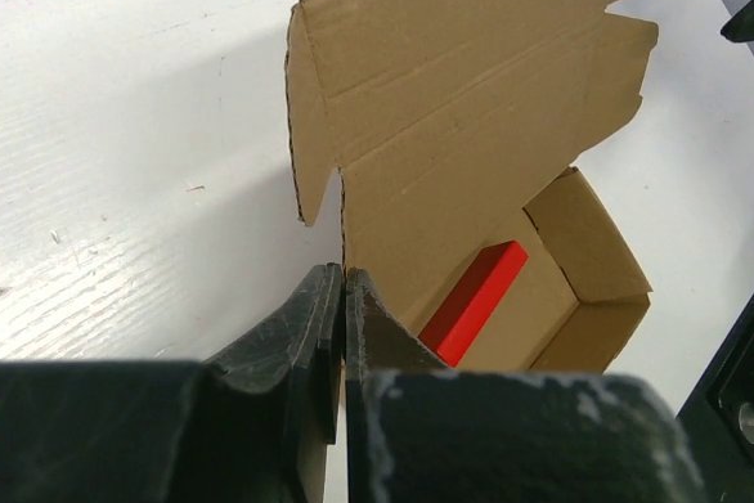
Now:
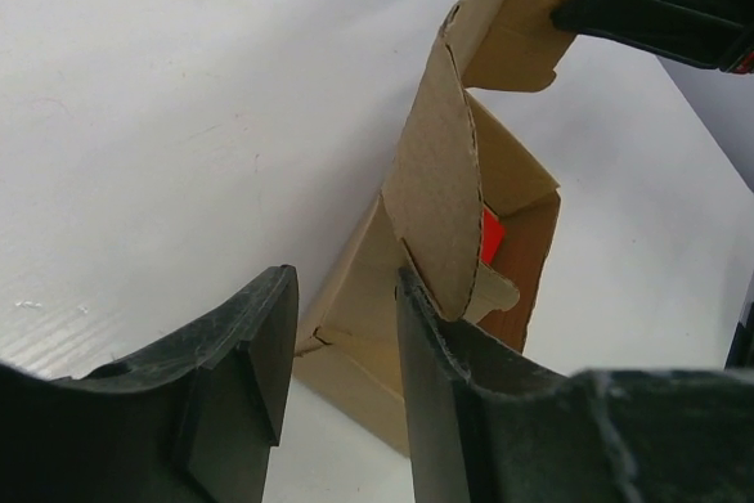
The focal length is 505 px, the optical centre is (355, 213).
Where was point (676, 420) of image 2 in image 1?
on the gripper
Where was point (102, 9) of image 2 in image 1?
out of view
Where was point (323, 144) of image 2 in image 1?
hidden
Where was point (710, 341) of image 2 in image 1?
[720, 302]
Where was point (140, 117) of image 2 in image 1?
[102, 9]
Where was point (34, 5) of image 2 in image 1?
out of view
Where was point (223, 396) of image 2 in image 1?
on the gripper
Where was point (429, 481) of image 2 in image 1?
on the gripper
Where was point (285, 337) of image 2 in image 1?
on the gripper
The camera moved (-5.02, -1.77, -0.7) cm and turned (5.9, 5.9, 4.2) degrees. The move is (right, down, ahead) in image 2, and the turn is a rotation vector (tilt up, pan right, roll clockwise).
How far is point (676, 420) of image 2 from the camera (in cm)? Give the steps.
Match in image 1: it moves with the camera, so can't triangulate
Depth by eye ≈ 3.1 cm
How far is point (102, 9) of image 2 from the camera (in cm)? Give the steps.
Match in image 1: out of view, so can't triangulate
Depth by eye ≈ 25.9 cm
